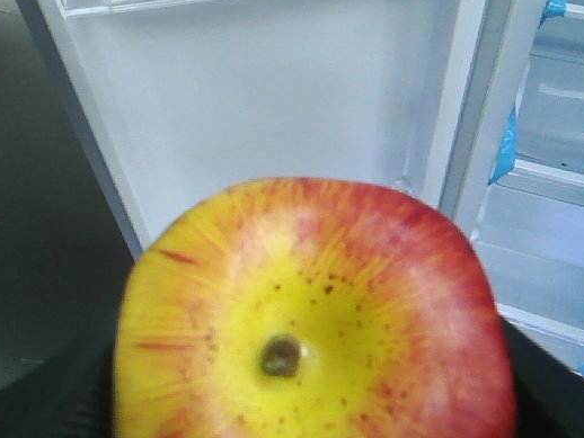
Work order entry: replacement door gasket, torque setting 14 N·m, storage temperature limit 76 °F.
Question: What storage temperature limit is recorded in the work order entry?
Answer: The recorded storage temperature limit is 76 °F.

Question: Say how much deeper the fridge near 582,224 sits than the open door near 277,89.
Answer: 25.1 inches

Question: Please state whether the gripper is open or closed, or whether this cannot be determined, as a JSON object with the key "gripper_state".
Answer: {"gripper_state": "cannot be determined"}

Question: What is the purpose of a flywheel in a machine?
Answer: A flywheel stores rotational energy and helps to keep the speed of the machine steady.

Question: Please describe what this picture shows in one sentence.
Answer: A red and yellow apple is seen up close in the foreground, with what appears to be an open refrigerator behind it.

Question: Which is the more faraway one, point 470,50 or point 494,243?
Answer: Point 494,243

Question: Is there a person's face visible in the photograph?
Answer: No, there is no person's face visible in the photograph.

